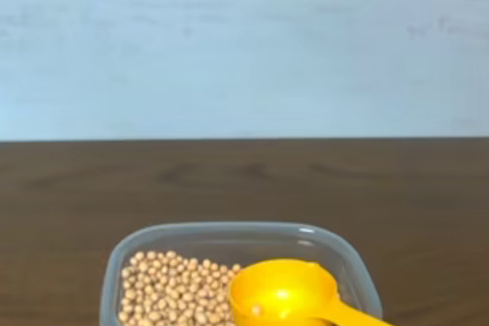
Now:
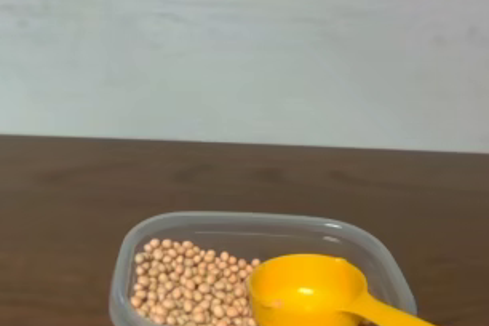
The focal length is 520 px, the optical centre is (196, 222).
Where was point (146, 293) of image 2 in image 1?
[133, 306]
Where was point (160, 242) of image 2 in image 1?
[145, 254]
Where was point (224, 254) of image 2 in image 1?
[206, 262]
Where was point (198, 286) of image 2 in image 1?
[182, 295]
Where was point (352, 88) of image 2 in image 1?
[329, 81]
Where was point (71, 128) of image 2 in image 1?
[56, 132]
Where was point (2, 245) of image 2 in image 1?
out of view
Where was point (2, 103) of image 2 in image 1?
out of view
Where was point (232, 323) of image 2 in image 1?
out of view
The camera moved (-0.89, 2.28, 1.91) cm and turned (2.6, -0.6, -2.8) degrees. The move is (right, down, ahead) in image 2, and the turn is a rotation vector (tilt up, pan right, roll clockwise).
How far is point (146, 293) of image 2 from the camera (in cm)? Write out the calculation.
Same point in image 1: (133, 306)
Lens distortion: small
Without the rotation = (133, 306) rotated by (-2.6, 0.6, 2.8) degrees = (133, 327)
Parallax in y = 327 - 293 = 34 px
Pixels from centre = 327 - 222 = 105 px
Depth = (focal length * move down - pixels from centre * move ahead) / parallax = (520 * 2.28 - 105 * 1.91) / 34 = (1185.6 - 200.55) / 34 = 985.05 / 34 = 29.0 cm
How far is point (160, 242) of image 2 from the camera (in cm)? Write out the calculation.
Same point in image 1: (145, 254)
Lens distortion: small
Without the rotation = (145, 254) rotated by (-2.6, 0.6, 2.8) degrees = (148, 275)
Parallax in y = 275 - 242 = 33 px
Pixels from centre = 275 - 222 = 53 px
Depth = (focal length * move down - pixels from centre * move ahead) / parallax = (520 * 2.28 - 53 * 1.91) / 33 = (1185.6 - 101.23) / 33 = 1084.37 / 33 = 32.9 cm
